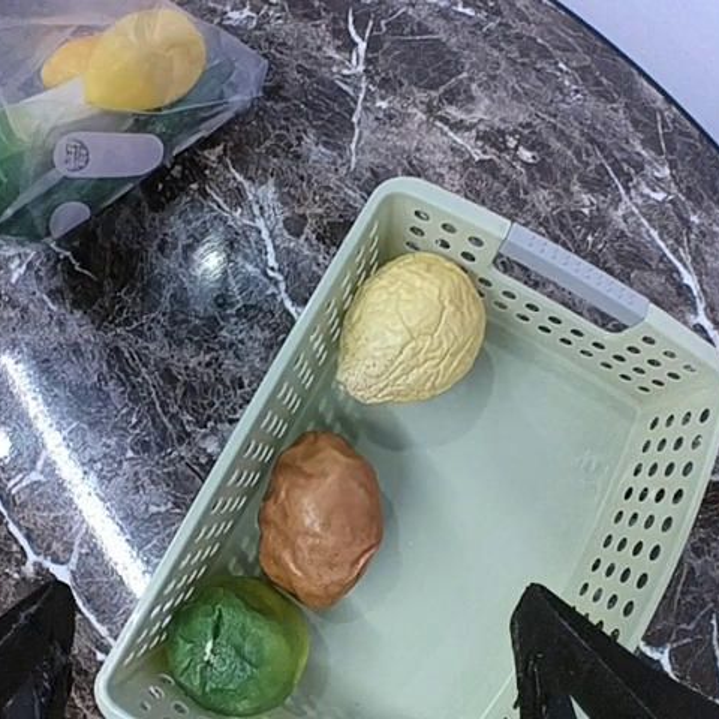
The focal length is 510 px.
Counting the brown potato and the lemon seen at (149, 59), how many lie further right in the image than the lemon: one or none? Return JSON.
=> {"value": "one"}
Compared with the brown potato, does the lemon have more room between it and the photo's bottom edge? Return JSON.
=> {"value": "yes"}
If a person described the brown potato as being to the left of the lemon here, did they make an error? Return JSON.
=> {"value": "yes"}
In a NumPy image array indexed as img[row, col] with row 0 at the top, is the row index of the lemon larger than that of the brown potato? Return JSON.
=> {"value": "no"}
